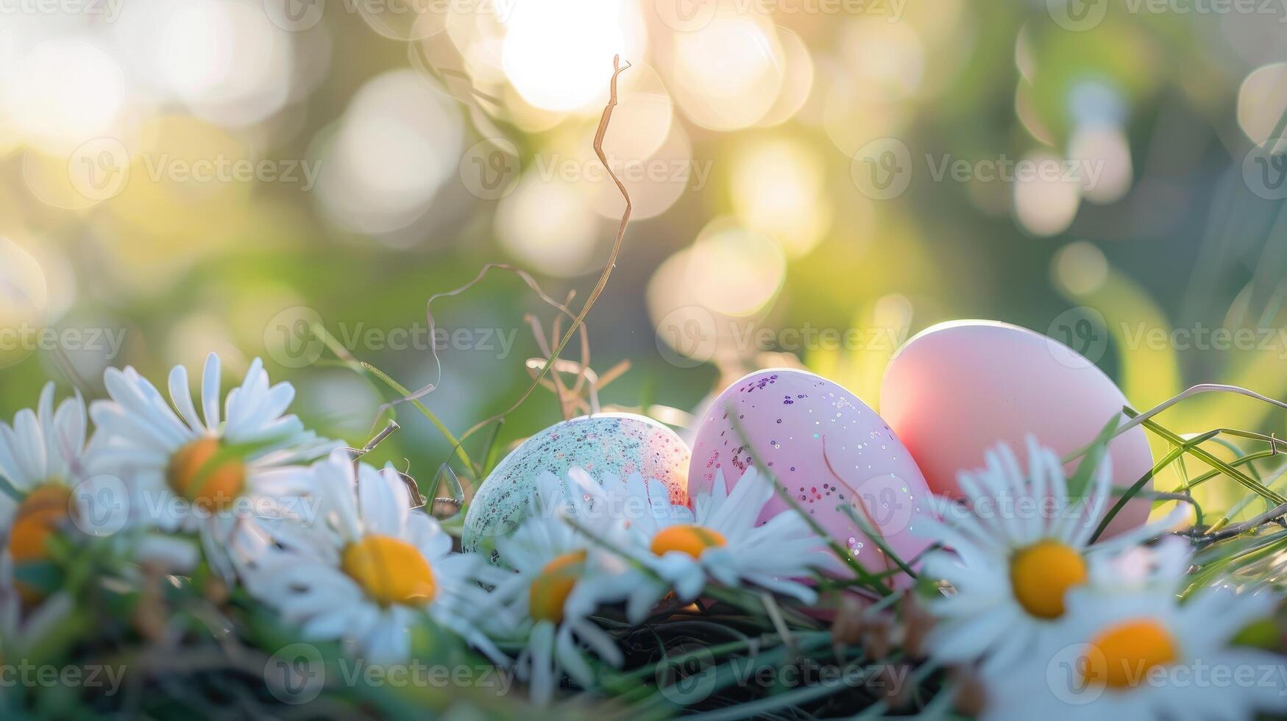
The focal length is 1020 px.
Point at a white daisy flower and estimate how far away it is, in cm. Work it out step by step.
Location: (1017, 554)
Endpoints: (934, 654), (1104, 458)
Span in the image = √((1104 − 934)² + (654 − 458)²) = 259 px
True span ≈ 4.3 cm
Depth = focal length × true span ÷ span in the image = 1020 × 4.3 ÷ 259 = 16.9 cm
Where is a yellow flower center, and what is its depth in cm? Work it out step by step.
Location: (1129, 653)
Endpoints: (1084, 672), (1170, 635)
Span in the image = √((1170 − 1084)² + (672 − 635)²) = 94 px
True span ≈ 1.4 cm
Depth = focal length × true span ÷ span in the image = 1020 × 1.4 ÷ 94 = 15.2 cm
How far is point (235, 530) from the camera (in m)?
0.171
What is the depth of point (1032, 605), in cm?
16.4
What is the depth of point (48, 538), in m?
0.161
